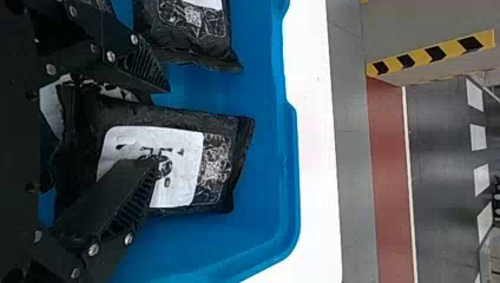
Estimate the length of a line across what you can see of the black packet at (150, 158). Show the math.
Physical size ≈ 12.8 cm
Edges: (61, 147), (241, 170)
Apparent size = √((241 − 61)² + (170 − 147)²) = 181 px
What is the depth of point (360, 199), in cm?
189.2
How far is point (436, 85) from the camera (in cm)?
354.6
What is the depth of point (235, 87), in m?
0.231
